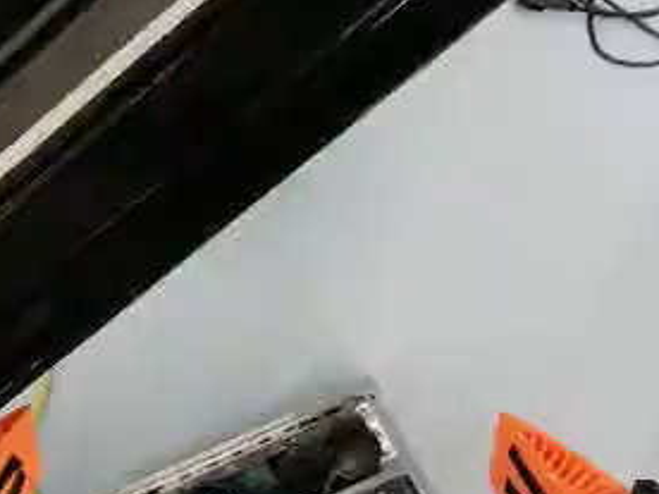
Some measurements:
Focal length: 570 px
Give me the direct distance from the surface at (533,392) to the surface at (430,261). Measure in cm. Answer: My estimate is 34.6 centimeters.
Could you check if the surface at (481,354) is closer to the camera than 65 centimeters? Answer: no
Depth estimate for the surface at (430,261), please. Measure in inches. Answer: Maybe 39.9 inches.
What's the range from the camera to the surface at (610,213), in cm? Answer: I'd estimate 106.4 centimeters.
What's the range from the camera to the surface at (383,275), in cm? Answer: 100.0 centimeters from the camera.
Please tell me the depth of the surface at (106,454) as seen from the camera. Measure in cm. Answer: Around 96.0 centimeters.
